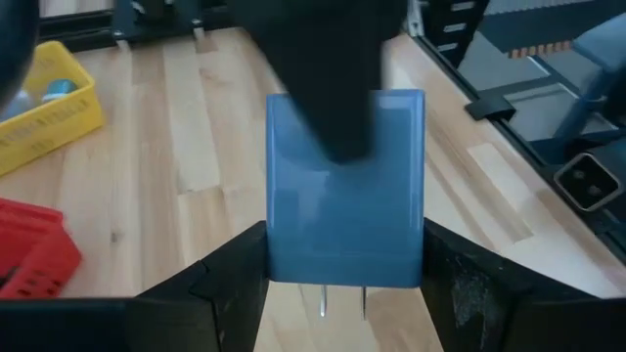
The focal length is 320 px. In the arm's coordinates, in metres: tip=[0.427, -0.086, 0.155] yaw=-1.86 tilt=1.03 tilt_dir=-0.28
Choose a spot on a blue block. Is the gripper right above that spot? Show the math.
Blue block: at (346, 209)
Spot straight below the gripper: (344, 234)
Gap right in the image ~ -0.001 m
Gap up in the image ~ -0.006 m (measured in the arm's xy plane; from this camera angle, the point appears above the landing spot)
Image right, in the arm's axes = (cos(yaw), sin(yaw)) = (cos(-1.86), sin(-1.86)) = (-0.285, -0.958)
Image up, in the arm's axes = (-sin(yaw), cos(yaw)) = (0.958, -0.285)
Move = gap right * image right + gap up * image up = -0.001 * (-0.285, -0.958) + (-0.006) * (0.958, -0.285) = (-0.005, 0.003) m
Target = tip + move = (0.427, -0.086) + (-0.005, 0.003) = (0.422, -0.083) m
Length of the move = sqrt((-0.005)**2 + 0.003**2) = 0.006 m
Lined up (within 0.02 m)? 0.006 < 0.02, so yes
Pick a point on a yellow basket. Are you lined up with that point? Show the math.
Yellow basket: at (51, 125)
Spot straight below the gripper: (344, 234)
Gap right in the image ~ -0.282 m
Gap up in the image ~ 0.190 m
Image right, in the arm's axes = (cos(yaw), sin(yaw)) = (cos(-1.86), sin(-1.86)) = (-0.285, -0.958)
Image up, in the arm's axes = (-sin(yaw), cos(yaw)) = (0.958, -0.285)
Move = gap right * image right + gap up * image up = -0.282 * (-0.285, -0.958) + 0.190 * (0.958, -0.285) = (0.262, 0.216) m
Target = tip + move = (0.427, -0.086) + (0.262, 0.216) = (0.689, 0.130) m
Length of the move = sqrt(0.262**2 + 0.216**2) = 0.340 m
Lined up (within 0.02 m)? 0.340 >= 0.02, so no
